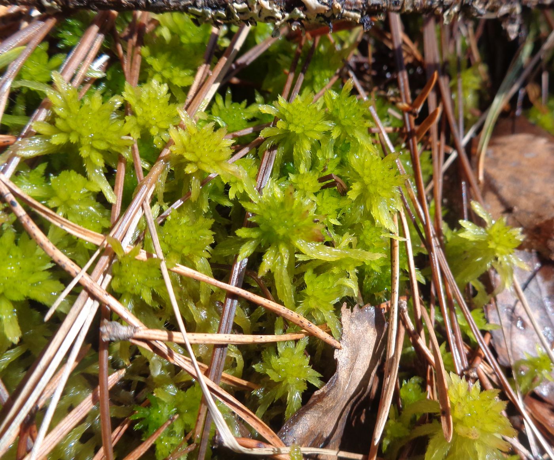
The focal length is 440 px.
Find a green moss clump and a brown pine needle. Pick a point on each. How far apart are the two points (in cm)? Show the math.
Green moss clump: at (81, 131), depth ~ 6.6 cm
Brown pine needle: at (390, 345), depth ~ 7.1 cm
Offset across the image ~ 5.8 cm
Depth offset = 7.1 - 6.6 = 0.5 cm
Total distance = sqrt(offset across the image**2 + depth offset**2) = sqrt(5.8**2 + 0.5**2) = 5.8 cm
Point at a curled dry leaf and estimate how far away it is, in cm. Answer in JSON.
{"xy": [342, 383], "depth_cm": 6.8}
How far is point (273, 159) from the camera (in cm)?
7.4
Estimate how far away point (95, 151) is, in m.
0.068
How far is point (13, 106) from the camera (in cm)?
7.0
